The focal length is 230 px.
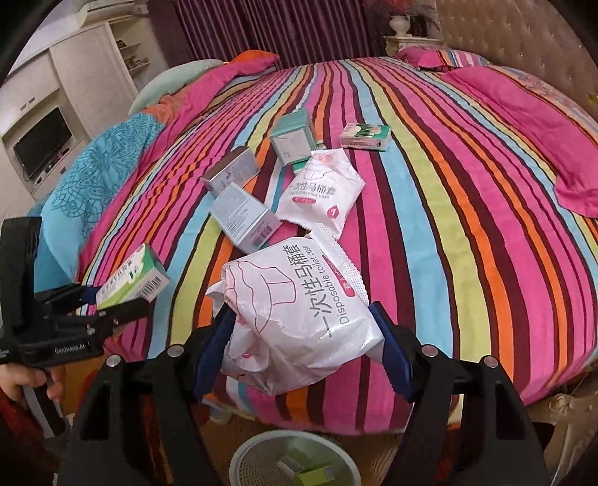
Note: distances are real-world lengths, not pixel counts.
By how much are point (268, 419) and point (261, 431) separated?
503 millimetres

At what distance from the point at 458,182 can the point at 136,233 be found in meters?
0.511

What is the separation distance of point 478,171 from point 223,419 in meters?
0.831

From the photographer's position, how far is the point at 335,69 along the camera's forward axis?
0.813m

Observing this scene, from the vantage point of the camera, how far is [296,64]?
2.074 metres

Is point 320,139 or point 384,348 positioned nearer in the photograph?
point 384,348

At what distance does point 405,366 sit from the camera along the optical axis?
67 mm

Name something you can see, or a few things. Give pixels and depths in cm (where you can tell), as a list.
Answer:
- crumpled white toilet-cover packet (299, 314): 9.4 cm
- white mesh bin (262, 454)

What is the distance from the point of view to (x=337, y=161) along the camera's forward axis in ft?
0.789

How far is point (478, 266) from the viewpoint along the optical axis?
16.3 cm

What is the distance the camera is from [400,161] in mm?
273

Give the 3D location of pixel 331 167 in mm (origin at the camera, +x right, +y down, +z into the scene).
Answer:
(30, -84, 234)

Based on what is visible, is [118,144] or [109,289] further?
[118,144]

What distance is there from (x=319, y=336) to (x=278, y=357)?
20mm

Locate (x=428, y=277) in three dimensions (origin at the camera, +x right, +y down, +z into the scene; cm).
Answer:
(10.6, 2.7, 17.2)

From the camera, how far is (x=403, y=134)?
31.8 cm

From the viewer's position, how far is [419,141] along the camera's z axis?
0.972 ft

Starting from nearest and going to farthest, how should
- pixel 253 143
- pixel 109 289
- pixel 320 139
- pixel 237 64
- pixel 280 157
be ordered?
pixel 109 289, pixel 280 157, pixel 320 139, pixel 253 143, pixel 237 64
